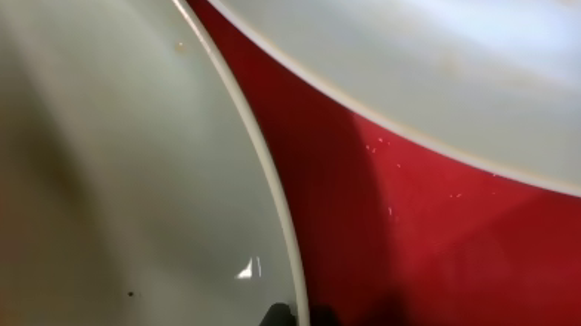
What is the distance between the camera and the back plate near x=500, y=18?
76 millimeters from the camera.
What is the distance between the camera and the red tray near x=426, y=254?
92 millimeters from the camera.
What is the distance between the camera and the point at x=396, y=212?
91 millimeters from the camera.
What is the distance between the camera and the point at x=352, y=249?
96 millimeters from the camera.
